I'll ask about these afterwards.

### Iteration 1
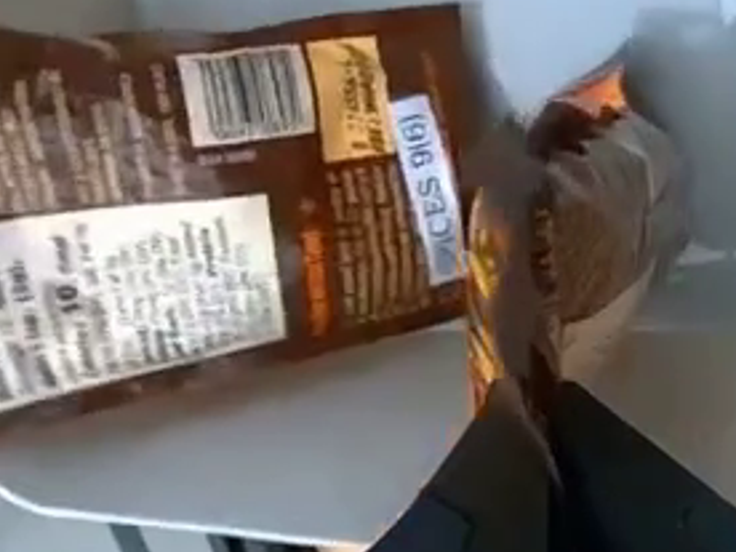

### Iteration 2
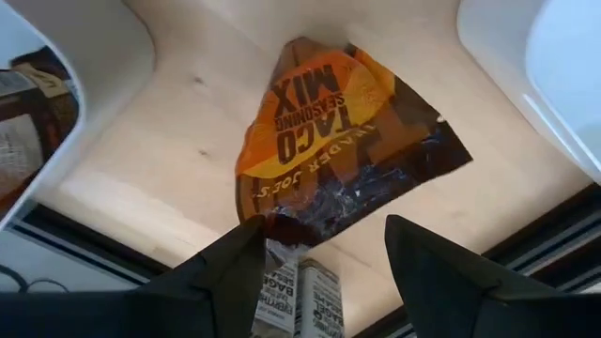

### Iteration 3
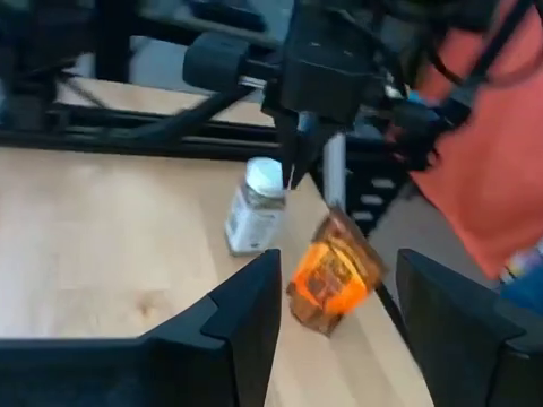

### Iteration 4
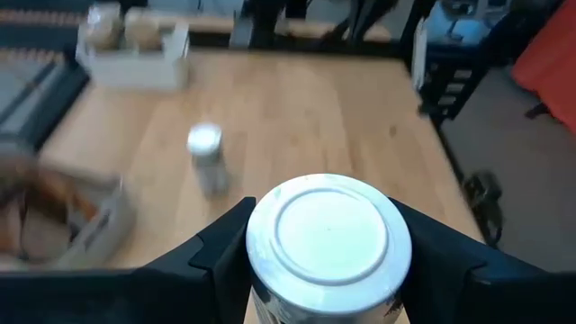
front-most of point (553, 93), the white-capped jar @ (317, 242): The white-capped jar @ (317, 242).
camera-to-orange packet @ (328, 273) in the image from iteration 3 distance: 34.0 centimeters.
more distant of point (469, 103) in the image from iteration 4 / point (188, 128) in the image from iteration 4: Point (469, 103) in the image from iteration 4.
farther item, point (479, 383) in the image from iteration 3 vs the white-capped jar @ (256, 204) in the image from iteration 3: The white-capped jar @ (256, 204) in the image from iteration 3.
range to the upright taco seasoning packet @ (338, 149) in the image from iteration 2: 10.3 centimeters.
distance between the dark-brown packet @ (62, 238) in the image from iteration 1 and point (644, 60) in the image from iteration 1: 11.9 centimeters.
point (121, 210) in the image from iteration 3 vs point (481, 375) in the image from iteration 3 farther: Point (121, 210) in the image from iteration 3.
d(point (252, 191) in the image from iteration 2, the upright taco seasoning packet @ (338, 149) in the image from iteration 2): 3.6 centimeters.
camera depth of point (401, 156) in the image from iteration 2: 8.9 centimeters.
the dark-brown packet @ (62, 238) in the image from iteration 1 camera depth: 17.0 centimeters.
